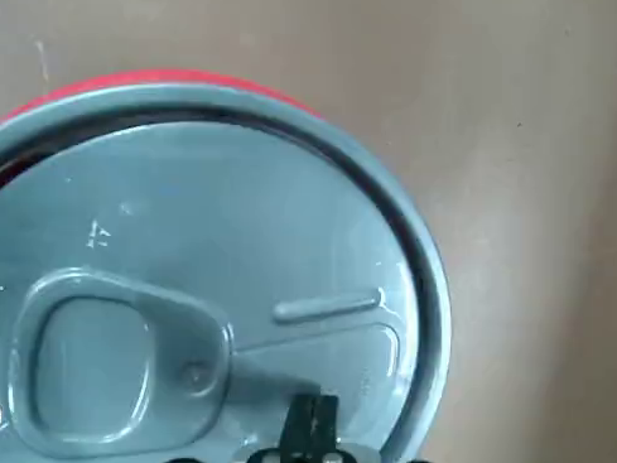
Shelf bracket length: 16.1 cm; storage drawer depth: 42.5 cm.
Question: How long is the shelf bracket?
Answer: 16.1 cm

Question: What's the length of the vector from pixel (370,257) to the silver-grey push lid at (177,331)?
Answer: Roughly 6.5 cm.

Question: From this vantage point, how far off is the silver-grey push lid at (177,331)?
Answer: Roughly 15.2 cm.

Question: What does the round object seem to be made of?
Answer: It seems to be made of smooth, slightly shiny plastic, though it is shaped like the top of a drinks can.

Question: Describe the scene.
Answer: A round grey lid shaped like the top of a drinks can, with a pull-tab design, fills the left side of the view, and a red edge shows behind its rim. It sits over a plain brownish surface. A dark part, probably the gripper, reaches in from the bottom edge.

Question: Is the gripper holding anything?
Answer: It doesn't appear to be holding anything, though its dark tip is over the grey lid and may be touching it.

